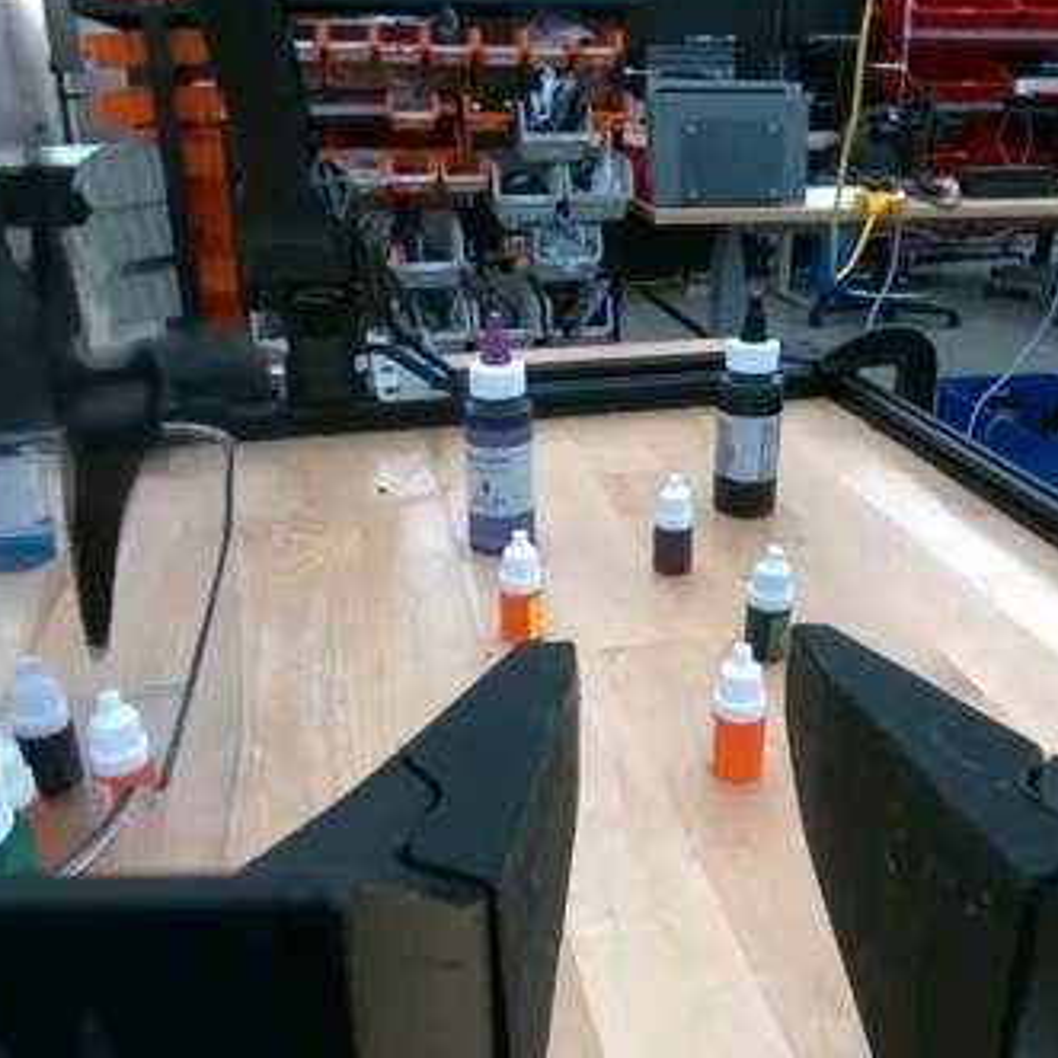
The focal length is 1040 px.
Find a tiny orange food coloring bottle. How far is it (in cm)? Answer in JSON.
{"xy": [739, 695], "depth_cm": 35.2}
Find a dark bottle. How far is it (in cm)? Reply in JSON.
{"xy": [752, 385], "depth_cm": 54.8}
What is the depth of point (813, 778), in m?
0.095
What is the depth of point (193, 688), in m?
0.409
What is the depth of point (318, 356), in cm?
68.7
